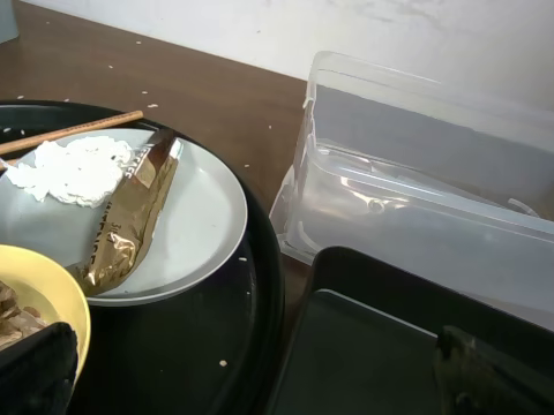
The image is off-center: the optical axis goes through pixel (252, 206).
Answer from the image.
1. Work out the vector from the gripper's fingertips to the wrapper, giving x, y, z in centimetres along the camera axes x right, y down, z forward.
(-8.5, -3.0, 17.1)
